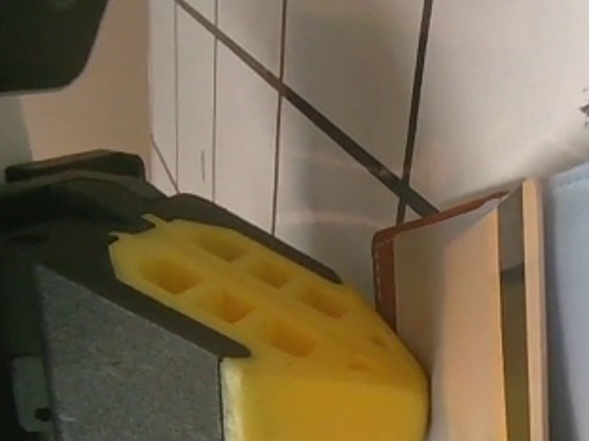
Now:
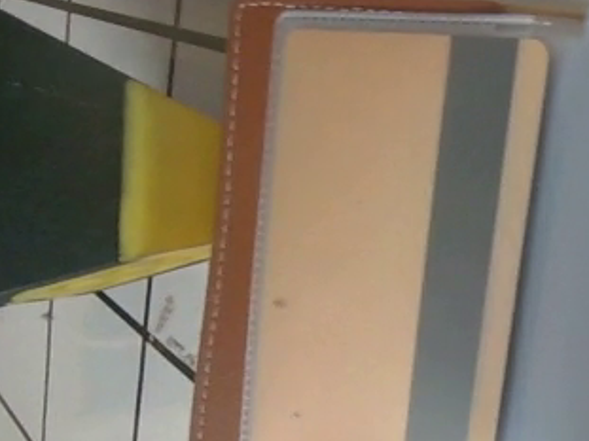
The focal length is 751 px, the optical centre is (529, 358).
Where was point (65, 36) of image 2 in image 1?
[214, 59]
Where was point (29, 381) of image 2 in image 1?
hidden
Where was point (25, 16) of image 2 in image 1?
[191, 30]
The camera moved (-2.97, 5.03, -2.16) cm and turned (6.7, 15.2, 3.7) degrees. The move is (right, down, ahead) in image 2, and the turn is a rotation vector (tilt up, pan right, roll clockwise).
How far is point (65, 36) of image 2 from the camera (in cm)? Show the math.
Same point in image 1: (214, 59)
Lens distortion: too large to triangulate
Depth: about 29.6 cm
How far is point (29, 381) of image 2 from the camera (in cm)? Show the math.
Same point in image 1: hidden, so can't triangulate
Depth: about 35.7 cm
